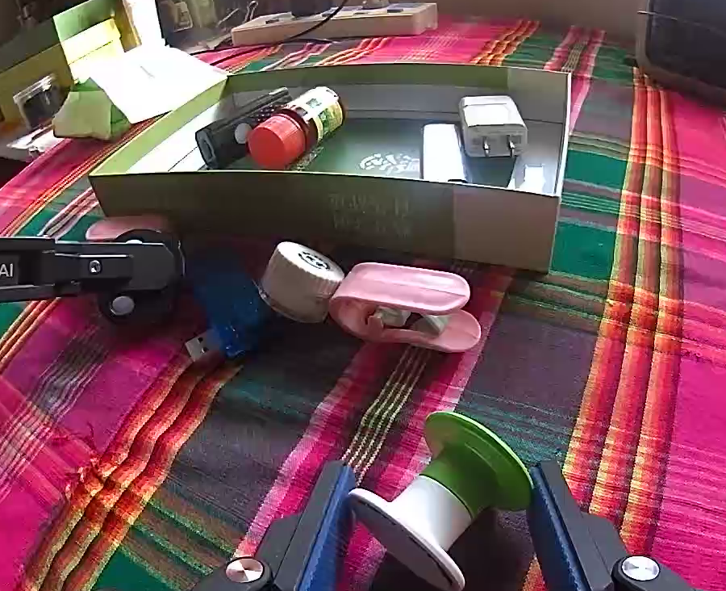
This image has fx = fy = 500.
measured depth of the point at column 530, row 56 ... 39.6 centimetres
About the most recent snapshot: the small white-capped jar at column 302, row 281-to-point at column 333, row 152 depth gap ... 11.3 centimetres
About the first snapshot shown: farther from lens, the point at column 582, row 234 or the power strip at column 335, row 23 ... the power strip at column 335, row 23
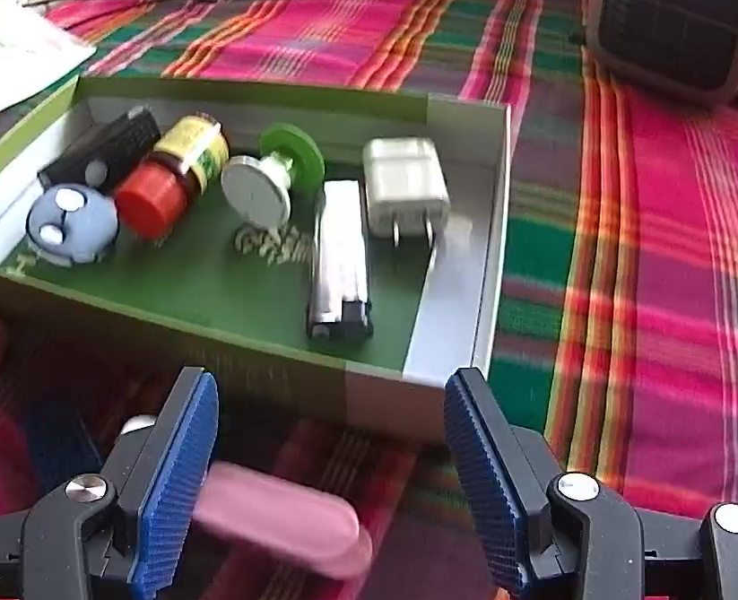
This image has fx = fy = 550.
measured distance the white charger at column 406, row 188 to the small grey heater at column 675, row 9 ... 23.0 centimetres
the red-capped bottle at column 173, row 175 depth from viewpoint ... 21.7 centimetres
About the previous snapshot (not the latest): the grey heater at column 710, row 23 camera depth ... 27.3 centimetres
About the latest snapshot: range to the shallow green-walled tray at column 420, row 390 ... 14.7 centimetres
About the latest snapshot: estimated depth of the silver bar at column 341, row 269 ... 20.2 centimetres
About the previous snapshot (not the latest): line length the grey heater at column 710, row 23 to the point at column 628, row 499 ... 37.1 centimetres
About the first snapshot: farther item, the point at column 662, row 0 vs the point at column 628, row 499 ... the point at column 662, row 0
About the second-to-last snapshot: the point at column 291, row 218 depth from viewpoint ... 21.2 centimetres
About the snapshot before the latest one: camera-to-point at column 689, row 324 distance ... 15.3 centimetres
